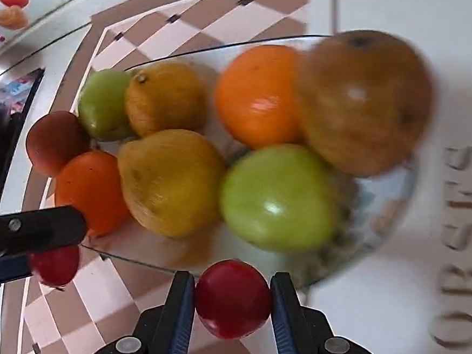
Query: To slide the orange at x=87, y=184 toward the centre of the photo, which side of it should I push, right or left?
Result: left
Query: If a scanner bar swept this photo starting at its right side, which would it pass over later, the green apple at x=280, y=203 or the orange at x=87, y=184?
Result: the orange
